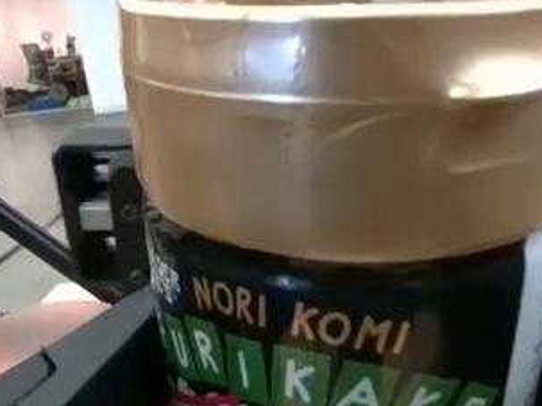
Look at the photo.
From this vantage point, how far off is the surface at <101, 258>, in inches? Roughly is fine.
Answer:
8 in from the camera.
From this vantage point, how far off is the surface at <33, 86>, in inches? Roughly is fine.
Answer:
215 in from the camera.
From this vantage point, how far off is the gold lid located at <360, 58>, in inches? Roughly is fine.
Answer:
2 in from the camera.
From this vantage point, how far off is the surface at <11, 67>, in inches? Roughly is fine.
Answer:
213 in from the camera.
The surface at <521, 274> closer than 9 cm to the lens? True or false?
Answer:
true
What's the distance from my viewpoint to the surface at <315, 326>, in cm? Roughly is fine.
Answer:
Its depth is about 6 cm.
